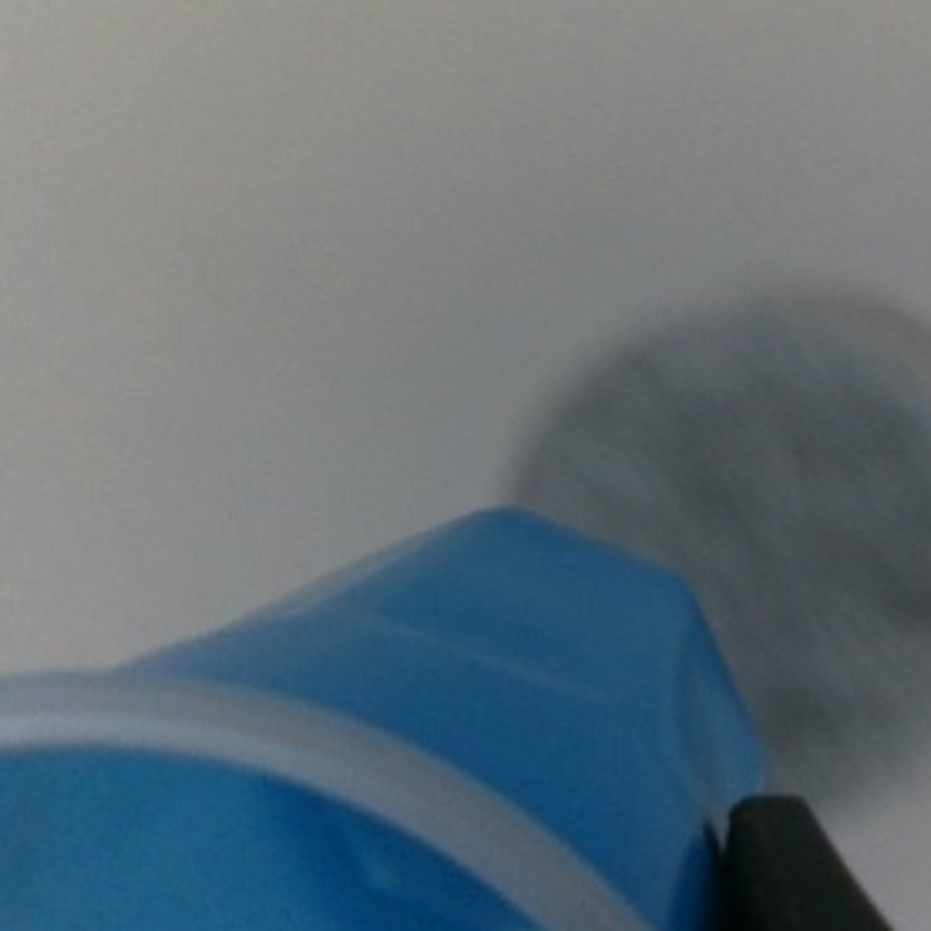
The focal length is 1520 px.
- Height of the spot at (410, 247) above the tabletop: 0.00 metres
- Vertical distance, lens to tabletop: 0.27 metres
